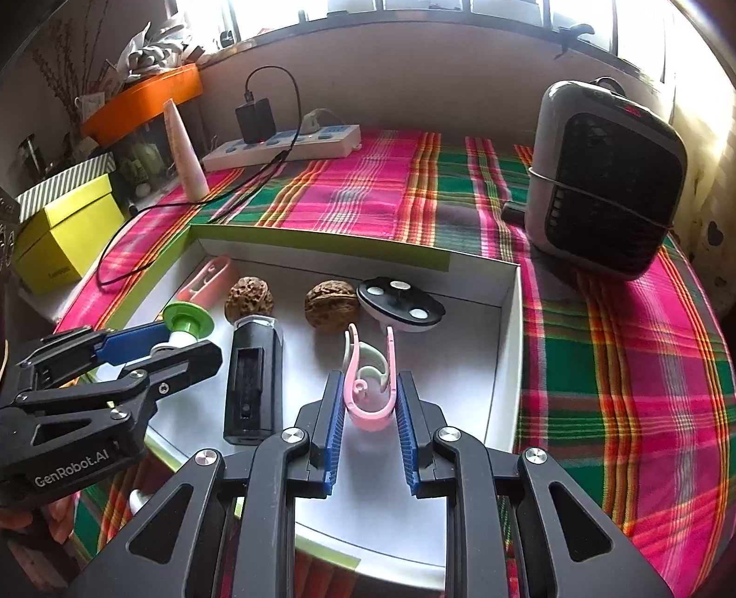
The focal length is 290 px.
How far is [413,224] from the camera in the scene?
22.2cm

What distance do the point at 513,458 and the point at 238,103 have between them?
0.64 meters

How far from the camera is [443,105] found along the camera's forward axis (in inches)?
15.07

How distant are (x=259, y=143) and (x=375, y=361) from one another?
393mm

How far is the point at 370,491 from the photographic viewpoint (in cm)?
10.4

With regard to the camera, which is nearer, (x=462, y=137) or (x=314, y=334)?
(x=314, y=334)

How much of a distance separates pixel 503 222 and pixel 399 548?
239 millimetres

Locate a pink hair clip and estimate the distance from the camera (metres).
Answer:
(369, 387), 0.116 metres

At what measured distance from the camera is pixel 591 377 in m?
0.12

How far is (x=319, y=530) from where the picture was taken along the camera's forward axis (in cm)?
9.3

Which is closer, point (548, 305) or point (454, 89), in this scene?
point (548, 305)

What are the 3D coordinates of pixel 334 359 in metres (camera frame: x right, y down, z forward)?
(-0.018, 0.032, 0.149)

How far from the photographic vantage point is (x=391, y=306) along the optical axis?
13.9 cm

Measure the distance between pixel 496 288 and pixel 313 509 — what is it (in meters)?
0.15

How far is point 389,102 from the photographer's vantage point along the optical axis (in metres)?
0.40

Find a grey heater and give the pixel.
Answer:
(607, 182)

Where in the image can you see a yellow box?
(66, 233)

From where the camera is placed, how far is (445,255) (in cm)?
14.9

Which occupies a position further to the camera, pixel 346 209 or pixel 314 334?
pixel 346 209

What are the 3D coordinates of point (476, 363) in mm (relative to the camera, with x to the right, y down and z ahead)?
(56, 33, 138)
